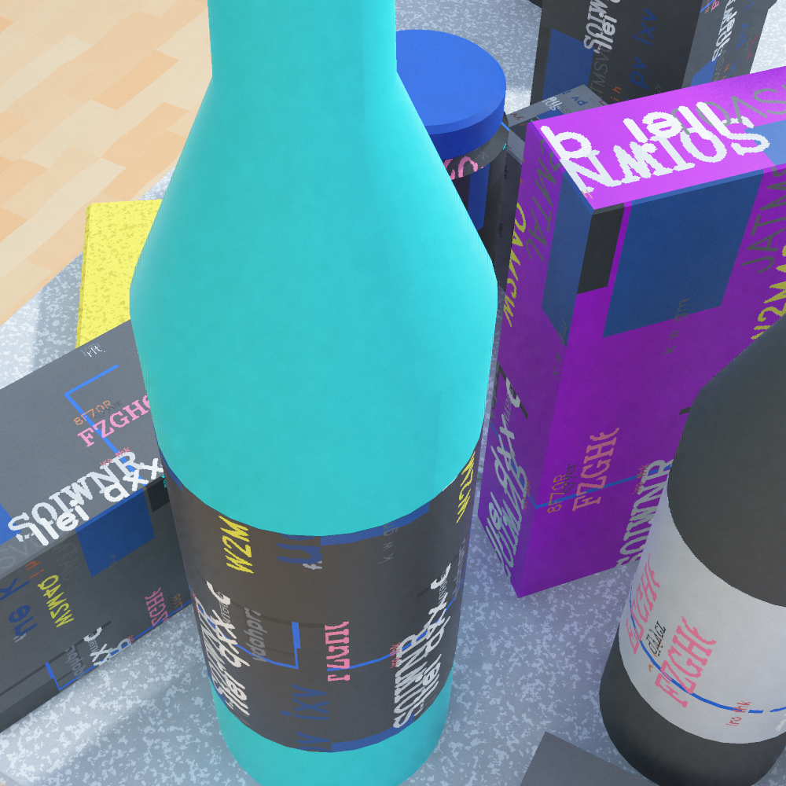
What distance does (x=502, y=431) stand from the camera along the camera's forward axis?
1.254ft

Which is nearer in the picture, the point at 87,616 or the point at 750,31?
the point at 87,616

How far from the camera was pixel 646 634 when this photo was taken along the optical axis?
1.085 feet

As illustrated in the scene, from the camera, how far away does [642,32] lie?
0.479 m

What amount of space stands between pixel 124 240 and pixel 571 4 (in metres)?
0.208

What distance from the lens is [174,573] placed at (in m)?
0.390

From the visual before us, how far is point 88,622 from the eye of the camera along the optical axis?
37.3 cm

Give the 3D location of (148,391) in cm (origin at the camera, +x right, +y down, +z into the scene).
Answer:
(-5.1, 0.0, 24.9)

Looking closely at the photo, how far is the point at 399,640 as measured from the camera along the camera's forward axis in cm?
29.7

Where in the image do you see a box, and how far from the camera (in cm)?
[626,311], 31.1 cm

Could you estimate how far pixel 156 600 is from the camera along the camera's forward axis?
0.392m

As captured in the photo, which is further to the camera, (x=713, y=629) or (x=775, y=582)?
(x=713, y=629)

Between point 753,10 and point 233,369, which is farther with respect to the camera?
point 753,10

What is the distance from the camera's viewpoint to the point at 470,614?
409 mm

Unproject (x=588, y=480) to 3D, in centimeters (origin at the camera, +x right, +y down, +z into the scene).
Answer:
(6.0, 2.7, 37.0)

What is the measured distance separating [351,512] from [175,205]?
0.071 meters

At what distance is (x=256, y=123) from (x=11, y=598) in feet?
0.637

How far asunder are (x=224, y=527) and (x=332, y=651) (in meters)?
0.051
